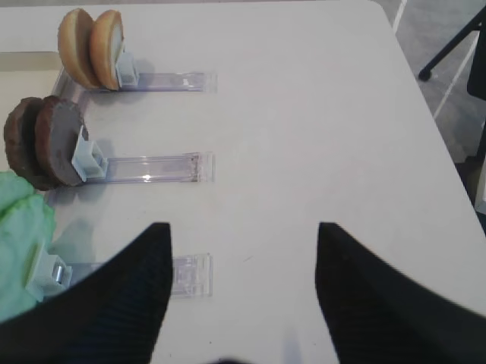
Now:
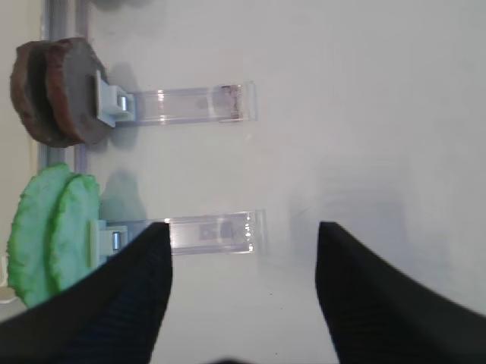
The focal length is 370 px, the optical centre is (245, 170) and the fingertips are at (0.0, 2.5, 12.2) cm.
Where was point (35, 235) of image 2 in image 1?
out of view
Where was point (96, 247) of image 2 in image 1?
[34, 267]
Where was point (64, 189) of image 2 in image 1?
[23, 198]
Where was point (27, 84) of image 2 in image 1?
[21, 119]
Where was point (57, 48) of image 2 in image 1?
[54, 96]
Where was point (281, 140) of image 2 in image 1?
[233, 197]
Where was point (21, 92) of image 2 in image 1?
[14, 123]
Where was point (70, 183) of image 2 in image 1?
[30, 196]
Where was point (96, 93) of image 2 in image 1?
[75, 144]
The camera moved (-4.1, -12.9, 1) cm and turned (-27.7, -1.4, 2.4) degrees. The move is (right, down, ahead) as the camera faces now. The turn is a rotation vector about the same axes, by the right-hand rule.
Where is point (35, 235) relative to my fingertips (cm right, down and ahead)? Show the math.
Same point in image 1: out of view, so can't triangulate
Estimated depth ~ 23.7 cm
Right of the camera ~ -13.3 cm
Down from the camera ~ 4.1 cm
Offset = (right, down, depth) - fingertips = (-13.3, 4.1, 23.7) - (0.0, 2.5, 12.2) = (-13.3, 1.6, 11.5) cm
Between the fingers? no
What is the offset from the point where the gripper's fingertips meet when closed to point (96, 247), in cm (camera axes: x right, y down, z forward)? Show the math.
Same point in image 1: (34, 267)
Lens distortion: small
Corrected for the turn = (34, 267) rotated by (27.7, 1.4, -2.4) degrees = (49, 93)
Disparity in y = 93 - 247 = -154 px
Pixels from centre = 93 - 170 = -77 px
Depth = (focal length * move down - pixels from centre * move ahead) / disparity = (370 * (-12.9) - (-77) * 1) / (-154) = (-4773 - (-77)) / (-154) = -4696 / (-154) = 30.5 cm
Right of the camera = (x - centre x) * depth / focal length = (96 - 245) * 30.5 / 370 = -12.3 cm
Down from the camera = (y - centre y) * depth / focal length = (247 - 170) * 30.5 / 370 = 6.3 cm
Offset = (right, down, depth) - fingertips = (-12.3, 6.3, 30.5) - (0.0, 2.5, 12.2) = (-12.3, 3.8, 18.3) cm
Between the fingers? no
